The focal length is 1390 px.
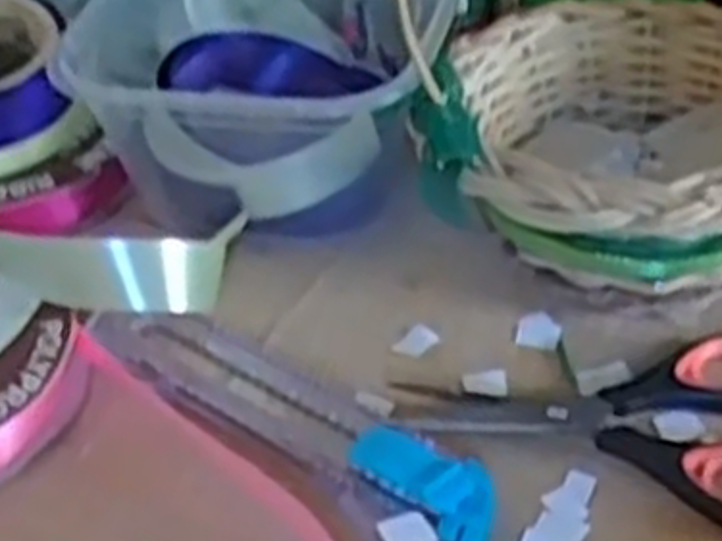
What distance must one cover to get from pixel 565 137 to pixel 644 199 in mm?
83

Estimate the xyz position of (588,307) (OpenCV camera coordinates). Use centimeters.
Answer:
(6.8, 1.1, 41.0)

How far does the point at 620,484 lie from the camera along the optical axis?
0.359 metres

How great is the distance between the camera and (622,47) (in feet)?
1.517

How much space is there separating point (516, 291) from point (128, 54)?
181 mm

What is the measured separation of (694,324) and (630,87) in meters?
0.098

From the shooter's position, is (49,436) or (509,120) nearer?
(49,436)

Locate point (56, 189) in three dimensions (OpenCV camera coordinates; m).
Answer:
(-0.098, -0.026, 0.459)

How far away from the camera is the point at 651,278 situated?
0.398 meters

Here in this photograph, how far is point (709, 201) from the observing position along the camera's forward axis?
0.369m

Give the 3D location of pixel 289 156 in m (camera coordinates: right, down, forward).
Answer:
(-0.022, -0.035, 0.429)

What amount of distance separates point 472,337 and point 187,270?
0.280 ft

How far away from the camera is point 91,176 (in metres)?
0.468

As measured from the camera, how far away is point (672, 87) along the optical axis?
46.3cm

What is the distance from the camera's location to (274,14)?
0.528 m

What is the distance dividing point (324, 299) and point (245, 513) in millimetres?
89

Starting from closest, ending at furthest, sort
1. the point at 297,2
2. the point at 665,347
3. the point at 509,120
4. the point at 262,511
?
the point at 262,511 < the point at 665,347 < the point at 509,120 < the point at 297,2

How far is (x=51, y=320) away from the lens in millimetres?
395

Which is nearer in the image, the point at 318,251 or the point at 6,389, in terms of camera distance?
the point at 6,389

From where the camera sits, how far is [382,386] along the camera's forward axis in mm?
392

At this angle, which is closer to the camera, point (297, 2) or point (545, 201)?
point (545, 201)

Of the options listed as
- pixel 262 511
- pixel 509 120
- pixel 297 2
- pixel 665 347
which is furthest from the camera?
pixel 297 2

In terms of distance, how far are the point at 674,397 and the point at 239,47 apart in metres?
0.202
